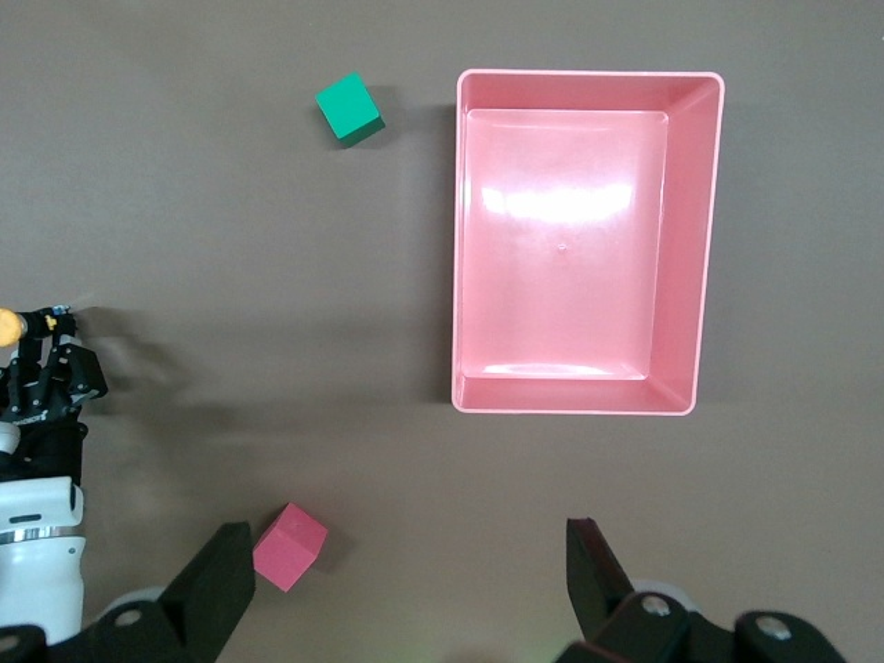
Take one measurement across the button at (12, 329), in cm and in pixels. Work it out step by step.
Physical size ≈ 3.3 cm
Edges: (12, 311), (12, 346)
Apparent size = 346 − 311 = 35 px
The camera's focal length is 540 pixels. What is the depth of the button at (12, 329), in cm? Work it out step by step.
Distance = focal length × physical size / apparent size = 540 × 3.3 / 35 = 50.9 cm
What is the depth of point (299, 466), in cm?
65.2
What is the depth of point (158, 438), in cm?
64.9
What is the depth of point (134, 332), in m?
0.627
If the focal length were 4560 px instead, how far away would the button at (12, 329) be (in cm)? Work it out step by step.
Distance = focal length × physical size / apparent size = 4560 × 3.3 / 35 = 429.9 cm
